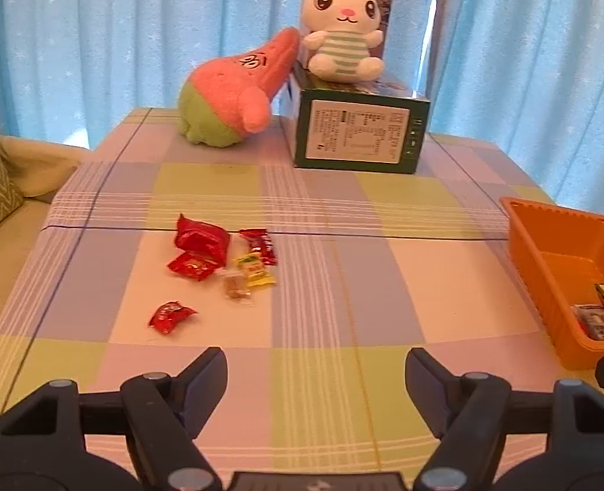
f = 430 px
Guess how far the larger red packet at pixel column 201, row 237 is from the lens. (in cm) 44.7 cm
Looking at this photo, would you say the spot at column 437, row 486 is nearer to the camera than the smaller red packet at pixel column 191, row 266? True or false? true
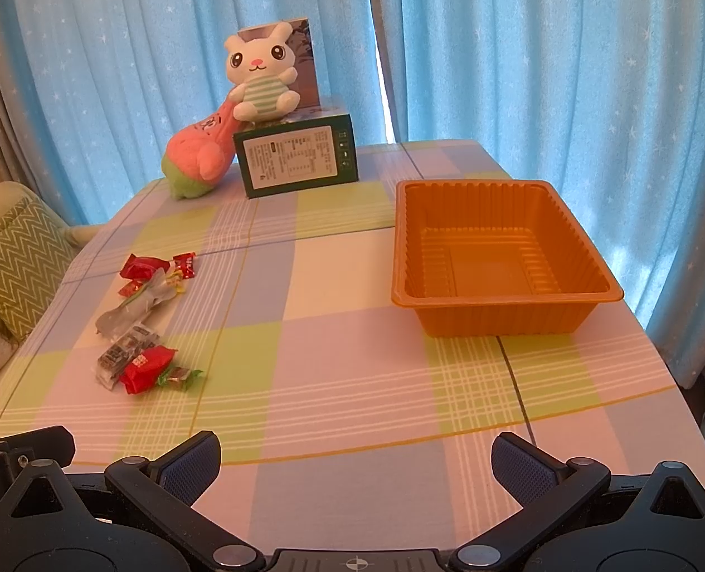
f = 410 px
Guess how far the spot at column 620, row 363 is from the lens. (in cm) 34.2 cm
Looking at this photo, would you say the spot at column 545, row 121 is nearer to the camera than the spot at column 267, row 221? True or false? false
